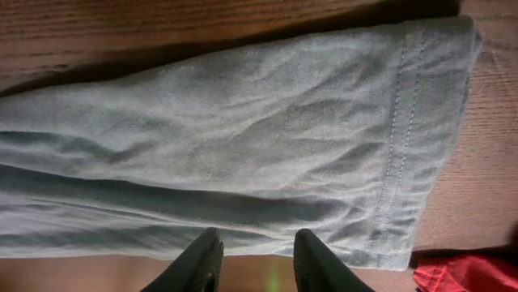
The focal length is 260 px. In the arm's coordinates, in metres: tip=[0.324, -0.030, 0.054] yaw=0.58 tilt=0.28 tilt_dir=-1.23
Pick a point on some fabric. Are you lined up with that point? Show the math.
Fabric: at (263, 140)
Where the gripper would land: (264, 144)
Offset right in the picture ~ -0.001 m
Offset up in the picture ~ 0.003 m
Picture right, in the arm's axes = (cos(yaw), sin(yaw)) = (cos(0.58), sin(0.58)) = (0.836, 0.548)
Picture up, in the arm's axes = (-sin(yaw), cos(yaw)) = (-0.548, 0.836)
Move = offset right * picture right + offset up * picture up = -0.001 * (0.836, 0.548) + 0.003 * (-0.548, 0.836) = (-0.002, 0.002) m
New position = tip + move = (0.324, -0.030) + (-0.002, 0.002) = (0.322, -0.028) m
Length of the move = sqrt((-0.002)**2 + 0.002**2) = 0.003 m
Lined up (within 0.02 m)? 0.003 < 0.02, so yes
